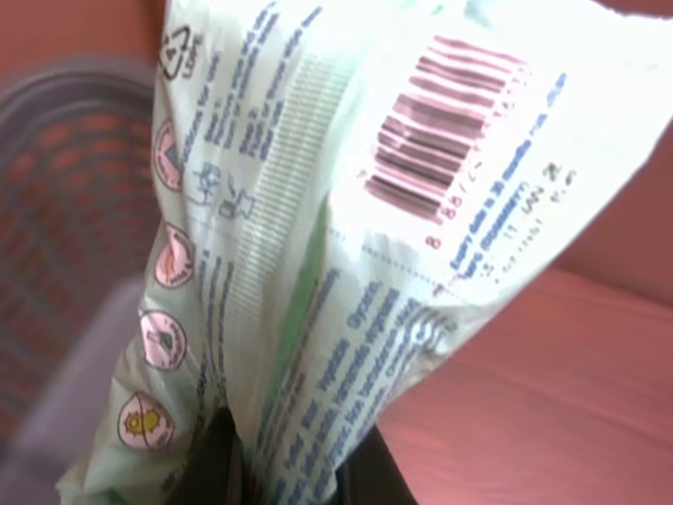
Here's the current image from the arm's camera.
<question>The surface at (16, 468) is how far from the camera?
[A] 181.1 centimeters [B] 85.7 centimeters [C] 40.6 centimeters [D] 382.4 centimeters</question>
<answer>C</answer>
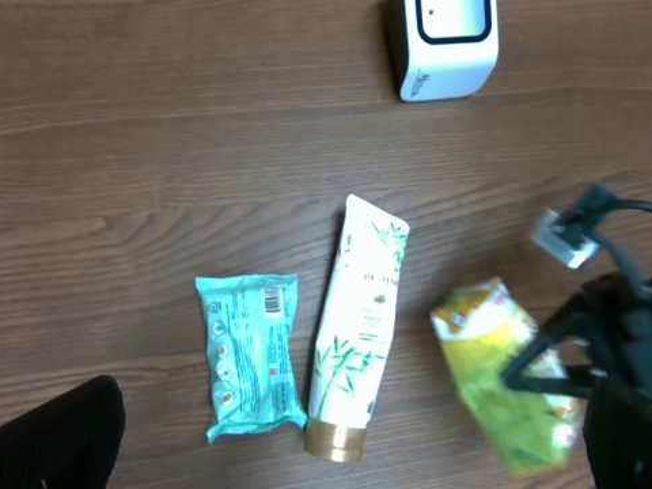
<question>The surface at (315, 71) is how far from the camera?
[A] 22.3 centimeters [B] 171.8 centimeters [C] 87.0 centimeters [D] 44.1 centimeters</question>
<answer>D</answer>
